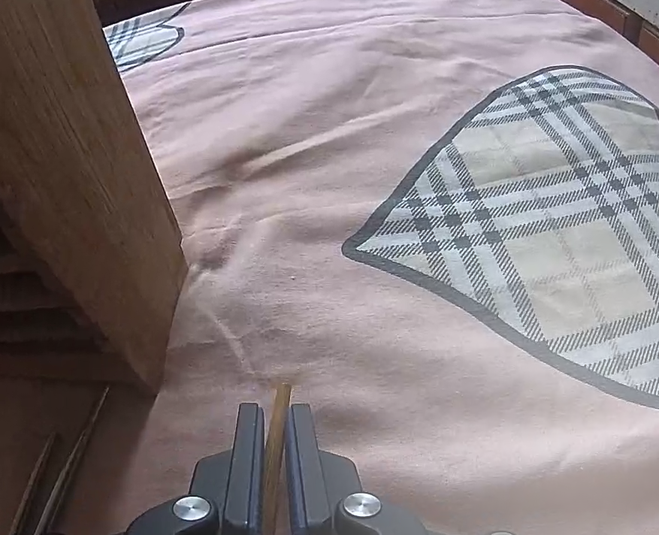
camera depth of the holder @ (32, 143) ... 8.2cm
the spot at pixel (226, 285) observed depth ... 16.5cm
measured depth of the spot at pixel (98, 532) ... 10.8cm
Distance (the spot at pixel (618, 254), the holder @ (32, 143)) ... 18.6cm
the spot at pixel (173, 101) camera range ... 26.0cm
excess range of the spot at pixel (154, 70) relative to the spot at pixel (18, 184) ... 21.9cm
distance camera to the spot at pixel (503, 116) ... 21.2cm
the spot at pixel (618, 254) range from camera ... 15.0cm
